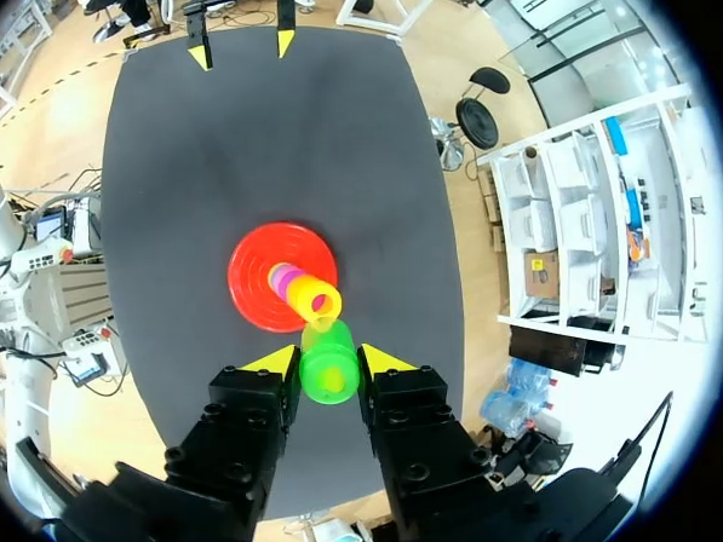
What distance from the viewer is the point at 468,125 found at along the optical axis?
3.379ft

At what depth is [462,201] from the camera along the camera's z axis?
1.44 m

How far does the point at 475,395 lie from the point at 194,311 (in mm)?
1855

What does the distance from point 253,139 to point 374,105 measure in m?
0.25

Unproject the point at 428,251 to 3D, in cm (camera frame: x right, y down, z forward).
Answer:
(12.9, -3.8, 48.5)

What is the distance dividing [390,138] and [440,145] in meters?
1.07

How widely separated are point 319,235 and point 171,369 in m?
0.35

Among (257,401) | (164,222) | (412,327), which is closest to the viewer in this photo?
(257,401)

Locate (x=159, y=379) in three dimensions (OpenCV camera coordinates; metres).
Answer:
(-0.343, 0.198, 0.311)

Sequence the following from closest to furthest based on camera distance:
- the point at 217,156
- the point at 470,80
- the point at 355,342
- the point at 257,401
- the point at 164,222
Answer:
the point at 257,401 → the point at 164,222 → the point at 217,156 → the point at 355,342 → the point at 470,80

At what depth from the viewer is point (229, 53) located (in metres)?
0.32

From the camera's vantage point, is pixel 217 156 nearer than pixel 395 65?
Yes

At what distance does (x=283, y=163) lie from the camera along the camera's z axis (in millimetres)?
381

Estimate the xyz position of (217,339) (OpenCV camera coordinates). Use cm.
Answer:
(-22.7, 11.3, 35.3)

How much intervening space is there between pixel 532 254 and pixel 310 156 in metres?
1.61

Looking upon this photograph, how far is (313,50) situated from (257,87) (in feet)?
0.53

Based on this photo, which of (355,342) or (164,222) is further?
(355,342)

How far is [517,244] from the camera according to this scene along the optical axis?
1441 millimetres

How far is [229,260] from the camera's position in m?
0.36

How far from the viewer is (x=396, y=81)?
453mm

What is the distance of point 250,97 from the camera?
1.143ft

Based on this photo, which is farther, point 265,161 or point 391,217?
point 391,217

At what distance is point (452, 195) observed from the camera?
1407mm
